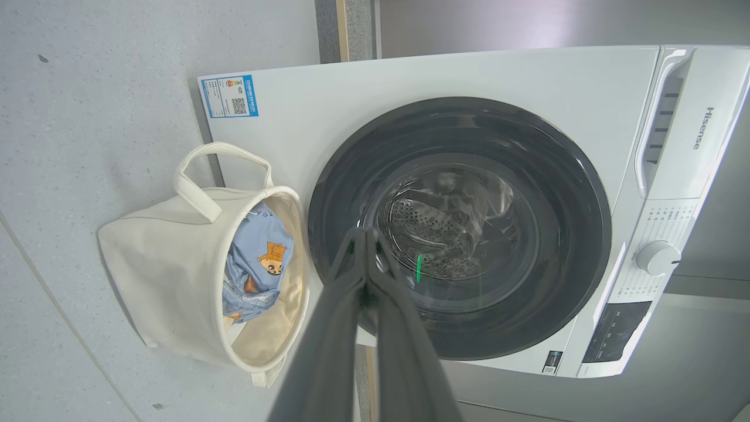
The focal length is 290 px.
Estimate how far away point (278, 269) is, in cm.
45.5
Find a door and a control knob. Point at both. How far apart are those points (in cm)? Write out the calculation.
Door: at (460, 225), depth ≈ 53.7 cm
Control knob: at (657, 258), depth ≈ 43.4 cm
Offset across the image ≈ 28.7 cm
Depth offset = 53.7 - 43.4 = 10.3 cm
Distance = sqrt(offset across the image^2 + depth offset^2) = sqrt(28.7^2 + 10.3^2) = 30.5 cm
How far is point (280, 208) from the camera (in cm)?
54.4
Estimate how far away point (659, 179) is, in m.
0.399
